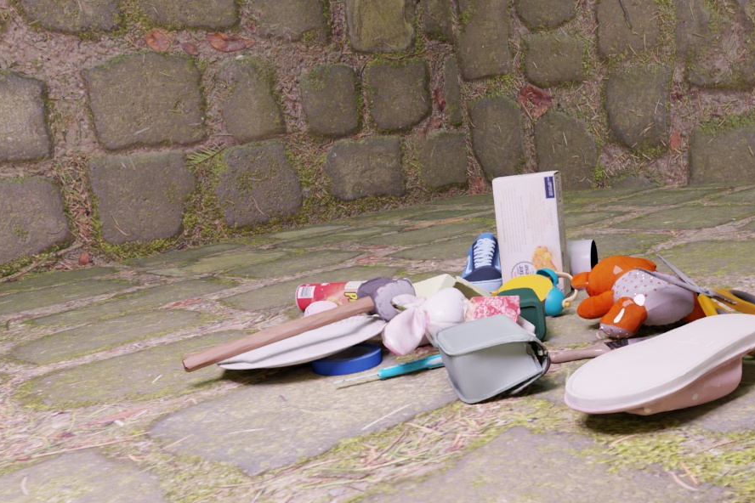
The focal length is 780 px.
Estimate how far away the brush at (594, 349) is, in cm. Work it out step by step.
Opposite edges: (549, 360), (650, 338)
Actual span across the line of sight ≈ 12.6 cm
Apparent span = sqrt((650 - 549)^2 + (360 - 338)^2) = 103 px
Depth = focal length * actual span / apparent span = 780 * 12.6 / 103 = 95.4 cm
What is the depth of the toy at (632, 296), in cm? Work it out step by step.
Opposite edges: (577, 314), (688, 280)
Actual span across the line of sight ≈ 15.9 cm
Apparent span = sqrt((688 - 577)^2 + (314 - 280)^2) = 116 px
Depth = focal length * actual span / apparent span = 780 * 15.9 / 116 = 106.9 cm
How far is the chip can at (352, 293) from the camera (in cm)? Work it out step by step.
Opposite edges: (295, 297), (397, 280)
Actual span across the line of sight ≈ 18.6 cm
Apparent span = sqrt((397 - 295)^2 + (297 - 280)^2) = 103 px
Depth = focal length * actual span / apparent span = 780 * 18.6 / 103 = 140.9 cm
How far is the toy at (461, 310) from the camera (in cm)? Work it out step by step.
Opposite edges: (382, 331), (519, 306)
Actual span across the line of sight ≈ 17.8 cm
Apparent span = sqrt((519 - 382)^2 + (331 - 306)^2) = 139 px
Depth = focal length * actual span / apparent span = 780 * 17.8 / 139 = 99.9 cm
